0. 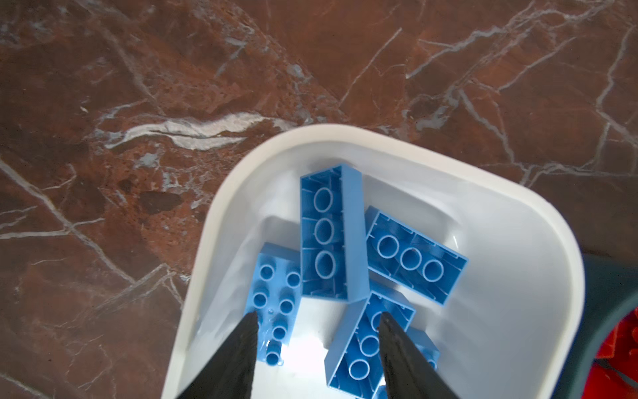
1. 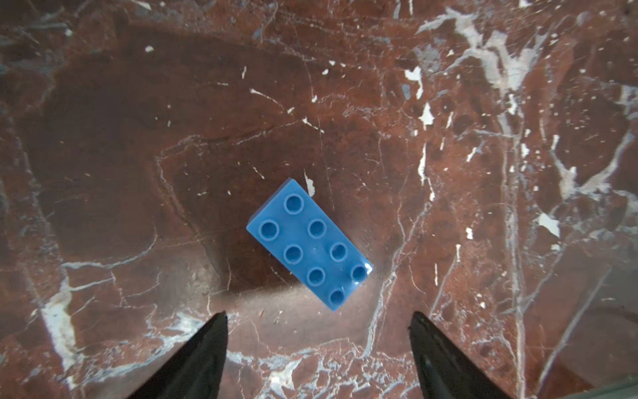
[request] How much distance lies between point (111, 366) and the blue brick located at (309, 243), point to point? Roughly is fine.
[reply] About 12 cm
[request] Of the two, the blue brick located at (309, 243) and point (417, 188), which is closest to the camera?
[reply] The blue brick located at (309, 243)
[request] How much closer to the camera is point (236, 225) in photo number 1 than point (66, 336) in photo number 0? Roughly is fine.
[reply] 3 cm
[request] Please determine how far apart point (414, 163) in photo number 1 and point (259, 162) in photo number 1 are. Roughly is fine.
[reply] About 9 cm
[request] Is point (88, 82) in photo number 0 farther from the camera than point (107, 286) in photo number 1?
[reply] Yep
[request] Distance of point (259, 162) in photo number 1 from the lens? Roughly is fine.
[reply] About 12 cm
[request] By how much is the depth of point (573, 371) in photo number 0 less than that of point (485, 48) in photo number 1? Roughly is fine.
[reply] 4 cm
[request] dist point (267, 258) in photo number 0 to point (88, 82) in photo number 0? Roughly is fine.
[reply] About 15 cm
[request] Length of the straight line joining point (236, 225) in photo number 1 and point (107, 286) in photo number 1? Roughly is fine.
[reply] About 7 cm
